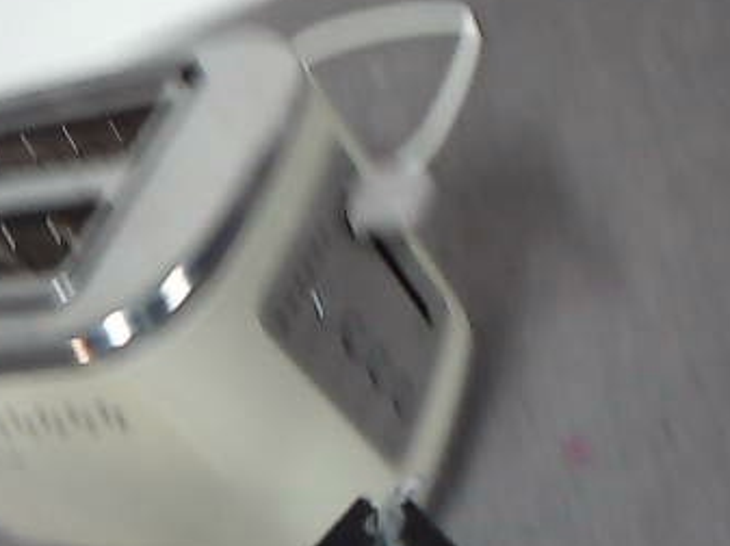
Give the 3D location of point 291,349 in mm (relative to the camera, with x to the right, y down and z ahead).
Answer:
(-24, 25, 316)

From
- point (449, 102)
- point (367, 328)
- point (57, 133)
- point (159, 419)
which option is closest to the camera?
point (159, 419)

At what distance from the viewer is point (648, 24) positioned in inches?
21.36

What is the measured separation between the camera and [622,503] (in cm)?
37.1

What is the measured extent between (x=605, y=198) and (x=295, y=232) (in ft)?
0.689

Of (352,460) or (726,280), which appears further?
(726,280)

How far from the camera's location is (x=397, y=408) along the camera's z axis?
36.9 centimetres

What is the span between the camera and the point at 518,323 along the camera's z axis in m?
0.452

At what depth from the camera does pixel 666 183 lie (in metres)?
0.464

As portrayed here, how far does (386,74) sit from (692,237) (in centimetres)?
26.2

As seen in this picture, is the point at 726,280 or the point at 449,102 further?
the point at 449,102

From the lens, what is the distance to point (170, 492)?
0.350 m

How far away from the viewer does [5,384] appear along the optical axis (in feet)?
0.992

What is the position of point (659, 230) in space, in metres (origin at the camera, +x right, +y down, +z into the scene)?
(0.136, -0.019, 0.447)

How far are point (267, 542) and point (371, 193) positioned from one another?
13.7 cm

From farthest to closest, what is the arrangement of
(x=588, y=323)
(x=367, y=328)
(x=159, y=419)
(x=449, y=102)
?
(x=449, y=102)
(x=588, y=323)
(x=367, y=328)
(x=159, y=419)

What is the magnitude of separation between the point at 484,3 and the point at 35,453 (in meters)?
0.414

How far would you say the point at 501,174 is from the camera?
0.523 metres

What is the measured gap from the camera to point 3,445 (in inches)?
13.96

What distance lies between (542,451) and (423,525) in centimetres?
29.6

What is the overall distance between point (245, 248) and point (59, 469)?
0.413ft

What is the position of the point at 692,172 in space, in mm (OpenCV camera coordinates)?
(154, -48, 460)

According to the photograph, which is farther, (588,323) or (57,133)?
(588,323)
